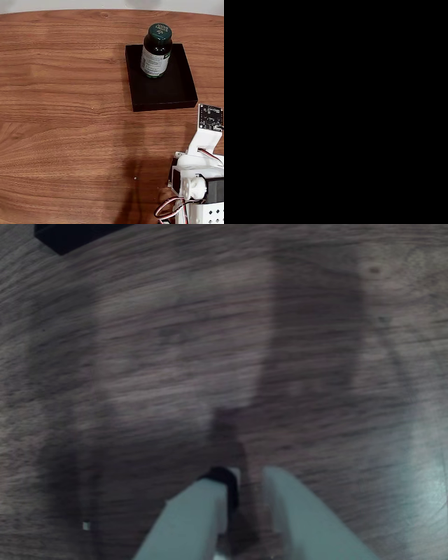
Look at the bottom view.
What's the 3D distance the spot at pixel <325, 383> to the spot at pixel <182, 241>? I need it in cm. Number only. 10.1
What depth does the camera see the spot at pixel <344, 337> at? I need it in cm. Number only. 13.9
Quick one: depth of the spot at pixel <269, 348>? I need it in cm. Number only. 14.2
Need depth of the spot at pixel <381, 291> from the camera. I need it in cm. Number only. 13.9
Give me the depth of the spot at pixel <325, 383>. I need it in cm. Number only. 13.7
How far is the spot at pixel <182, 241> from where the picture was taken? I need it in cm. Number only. 15.3
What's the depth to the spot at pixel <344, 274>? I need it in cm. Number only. 14.2
